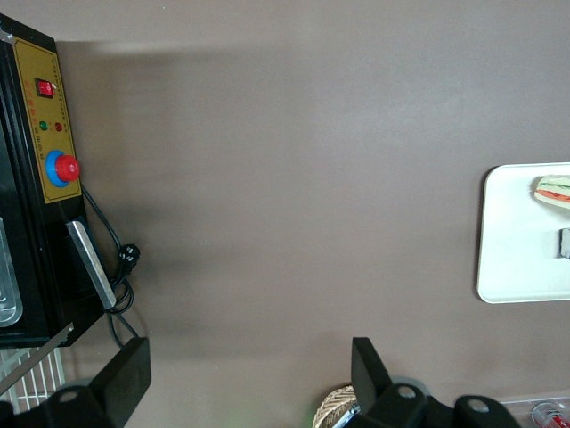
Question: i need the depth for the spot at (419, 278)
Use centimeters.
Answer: 64.4cm

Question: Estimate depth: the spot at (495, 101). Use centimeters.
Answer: 57.8cm

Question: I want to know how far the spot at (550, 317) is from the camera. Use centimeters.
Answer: 66.7cm

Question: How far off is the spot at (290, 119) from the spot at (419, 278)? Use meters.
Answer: 0.374m

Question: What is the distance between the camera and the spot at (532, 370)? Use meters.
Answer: 0.688m

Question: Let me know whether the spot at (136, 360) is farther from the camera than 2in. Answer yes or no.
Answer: yes

